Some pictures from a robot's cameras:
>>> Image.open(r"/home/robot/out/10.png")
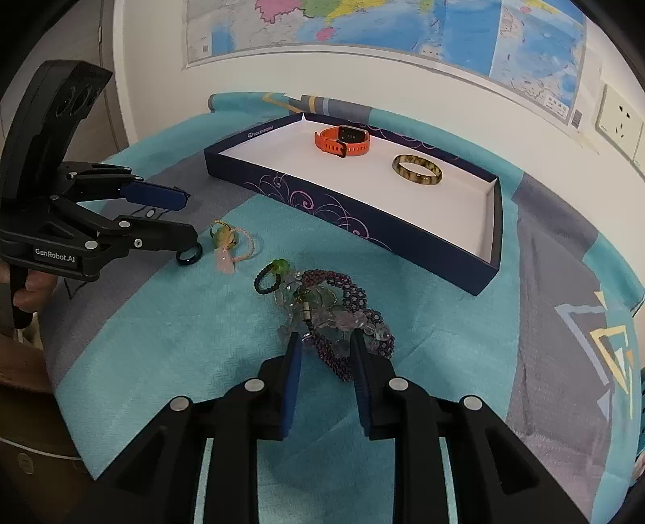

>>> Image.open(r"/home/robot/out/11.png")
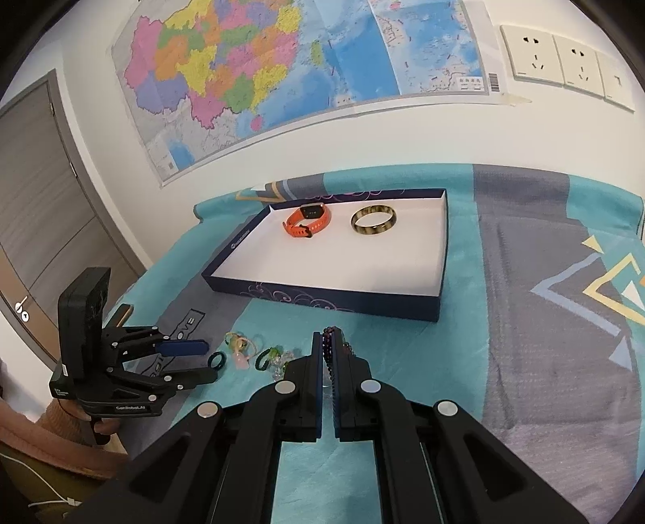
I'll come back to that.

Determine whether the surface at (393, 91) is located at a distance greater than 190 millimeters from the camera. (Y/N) Y
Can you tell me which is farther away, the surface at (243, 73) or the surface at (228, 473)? the surface at (243, 73)
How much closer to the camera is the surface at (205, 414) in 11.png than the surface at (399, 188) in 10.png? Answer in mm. 175 millimeters
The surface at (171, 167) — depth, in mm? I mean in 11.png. 592 millimeters
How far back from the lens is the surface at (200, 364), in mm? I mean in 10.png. 118 millimeters
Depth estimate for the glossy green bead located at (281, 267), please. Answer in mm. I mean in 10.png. 151 millimeters
